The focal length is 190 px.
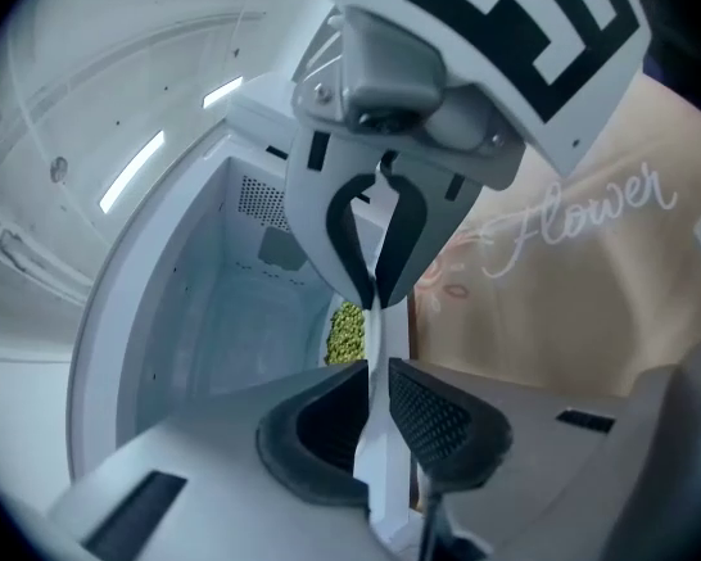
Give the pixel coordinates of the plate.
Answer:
(379, 371)

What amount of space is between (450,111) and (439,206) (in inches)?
1.97

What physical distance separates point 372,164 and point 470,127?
0.05 metres

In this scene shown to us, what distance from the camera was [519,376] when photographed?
0.10 metres

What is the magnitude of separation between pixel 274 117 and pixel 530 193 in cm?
24.7

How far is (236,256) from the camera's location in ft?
0.99

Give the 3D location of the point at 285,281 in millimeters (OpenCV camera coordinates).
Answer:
(-125, 3, 369)

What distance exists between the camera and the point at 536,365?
9.3 centimetres

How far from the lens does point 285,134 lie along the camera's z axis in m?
0.16

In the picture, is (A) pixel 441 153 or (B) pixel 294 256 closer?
(A) pixel 441 153

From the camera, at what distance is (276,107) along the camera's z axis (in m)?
0.14

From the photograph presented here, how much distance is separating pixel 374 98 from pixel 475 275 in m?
0.16

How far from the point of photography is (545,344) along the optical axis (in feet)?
0.30

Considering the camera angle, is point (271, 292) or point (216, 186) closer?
point (216, 186)

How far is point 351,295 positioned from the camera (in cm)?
13.3

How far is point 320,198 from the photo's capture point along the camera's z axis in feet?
0.32

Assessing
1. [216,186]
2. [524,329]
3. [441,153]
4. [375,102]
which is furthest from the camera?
[216,186]

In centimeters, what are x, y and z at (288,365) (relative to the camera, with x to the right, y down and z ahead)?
(-11.5, 15.5, 33.9)
